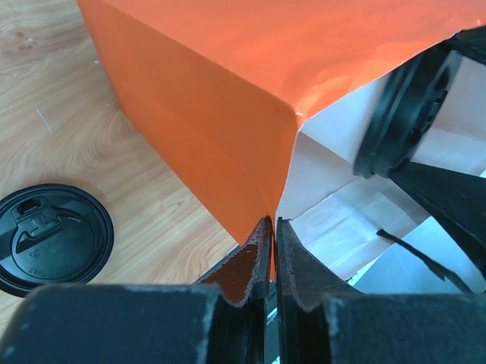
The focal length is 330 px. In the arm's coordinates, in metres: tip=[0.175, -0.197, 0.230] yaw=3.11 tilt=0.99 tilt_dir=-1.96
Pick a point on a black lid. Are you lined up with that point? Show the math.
Black lid: pixel (44, 234)
Going straight down, the gripper lands at: (173, 201)
Error right in the image ≈ -0.109 m
Error up in the image ≈ -0.024 m
Image right, in the arm's axes = (cos(yaw), sin(yaw)) = (cos(3.11), sin(3.11)) = (-1.000, 0.032)
Image up, in the arm's axes = (-sin(yaw), cos(yaw)) = (-0.032, -1.000)
Move = error right × image right + error up × image up = -0.109 × (-1.000, 0.032) + (-0.024) × (-0.032, -1.000) = (0.110, 0.021) m
Goal = tip + move = (0.175, -0.197) + (0.110, 0.021) = (0.285, -0.176) m
Length of the move = √(0.110² + 0.021²) = 0.112 m
Lined up (within 0.02 m)? 0.112 ≥ 0.02, so no
